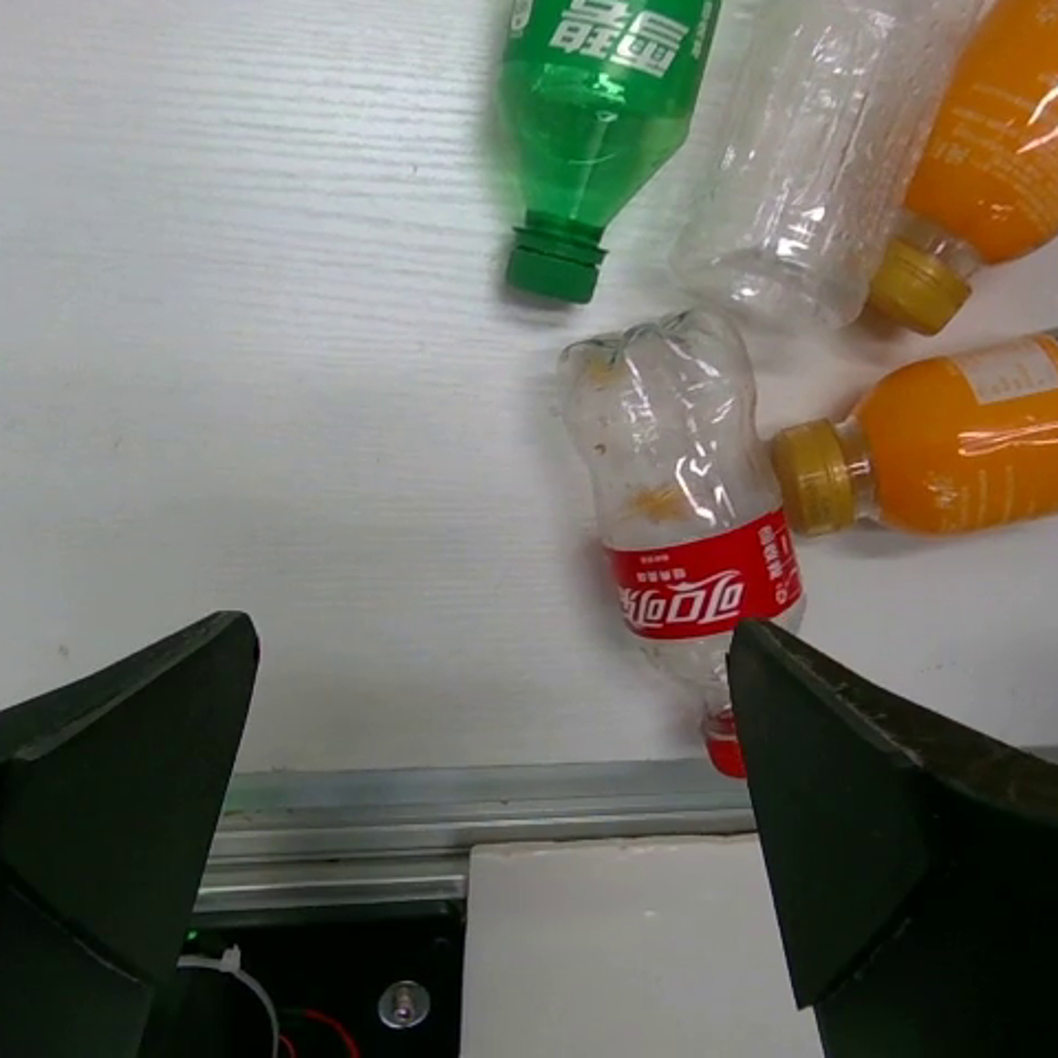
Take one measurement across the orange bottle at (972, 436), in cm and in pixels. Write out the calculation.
Physical span ≈ 5.7 cm
Edge pixels: (953, 356), (993, 525)
Span in pixels = √((993 - 953)² + (525 - 356)²) = 174 px
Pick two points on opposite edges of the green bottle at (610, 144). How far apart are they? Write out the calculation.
Physical span ≈ 5.0 cm
Edge pixels: (507, 125), (669, 156)
Span in pixels = √((669 - 507)² + (156 - 125)²) = 165 px
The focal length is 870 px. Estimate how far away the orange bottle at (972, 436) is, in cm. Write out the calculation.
Depth = focal length · physical span / span in pixels = 870 · 5.7 / 174 = 28.5 cm
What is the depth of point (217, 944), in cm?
30.6
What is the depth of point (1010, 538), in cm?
34.6
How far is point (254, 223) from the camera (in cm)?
27.8
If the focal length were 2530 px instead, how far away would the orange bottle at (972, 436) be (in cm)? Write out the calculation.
Depth = focal length · physical span / span in pixels = 2530 · 5.7 / 174 = 82.9 cm
